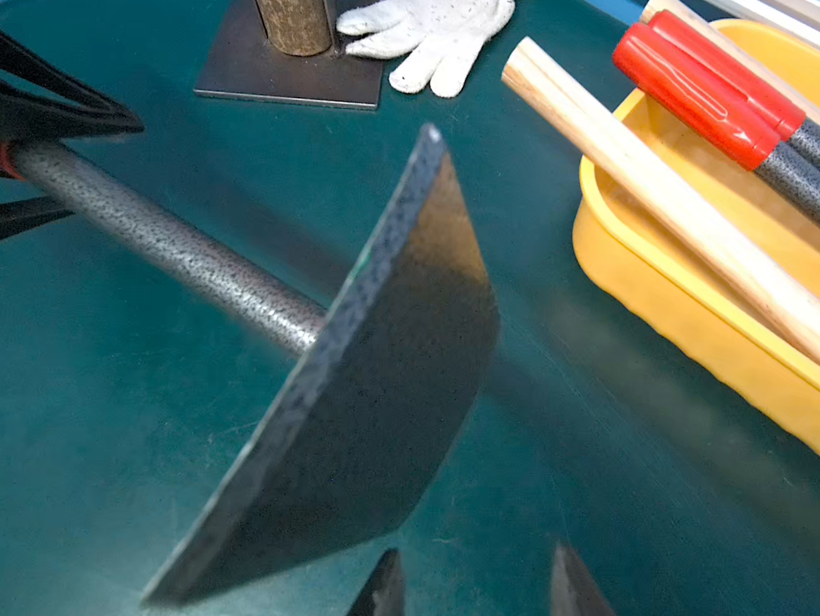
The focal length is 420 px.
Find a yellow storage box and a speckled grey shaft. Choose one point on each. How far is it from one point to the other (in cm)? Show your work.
Yellow storage box: pixel (668, 288), depth ≈ 23.3 cm
Speckled grey shaft: pixel (227, 280), depth ≈ 16.1 cm
Difference in the image plane ≈ 20.2 cm
Depth difference = 23.3 - 16.1 = 7.2 cm
Total distance = √(difference in the image plane² + depth difference²) = √(20.2² + 7.2²) = 21.4 cm
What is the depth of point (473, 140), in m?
0.360
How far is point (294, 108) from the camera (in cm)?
35.6
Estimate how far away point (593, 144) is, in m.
0.236
